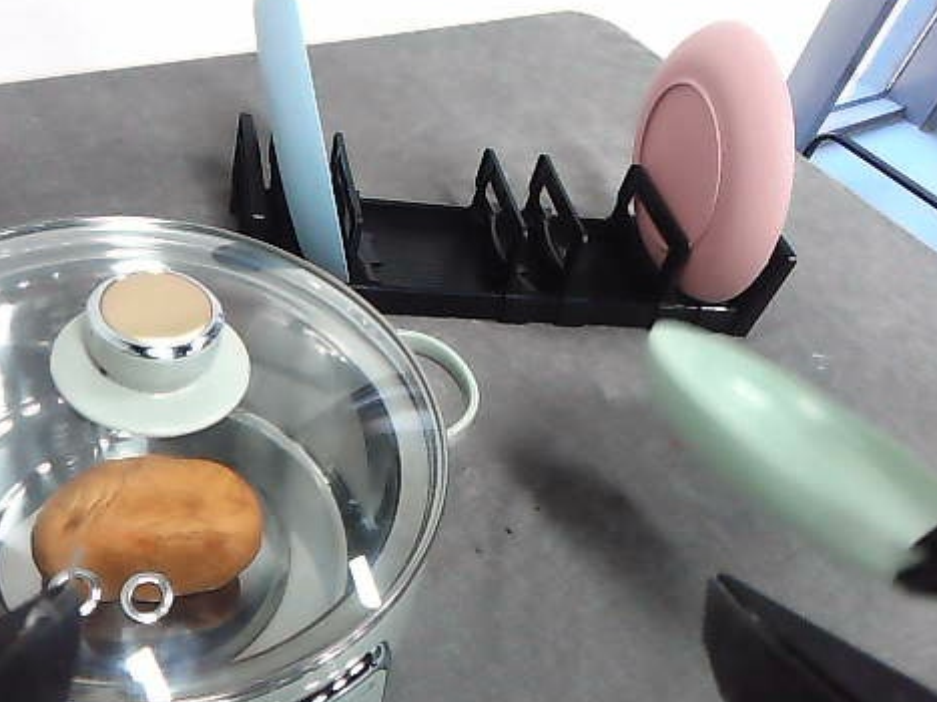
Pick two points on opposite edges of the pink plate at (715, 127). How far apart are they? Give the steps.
Physical size ≈ 19.3 cm
Edges: (714, 25), (714, 301)
Apparent size = 301 − 25 = 276 px
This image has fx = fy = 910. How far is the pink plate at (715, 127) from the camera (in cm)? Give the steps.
Depth = focal length × physical size ÷ apparent size = 910 × 19.3 ÷ 276 = 63.6 cm
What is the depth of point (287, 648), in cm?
31.5
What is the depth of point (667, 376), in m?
0.474
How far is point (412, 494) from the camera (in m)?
0.375
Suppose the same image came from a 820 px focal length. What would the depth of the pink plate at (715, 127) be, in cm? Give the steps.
Depth = focal length × physical size ÷ apparent size = 820 × 19.3 ÷ 276 = 57.3 cm
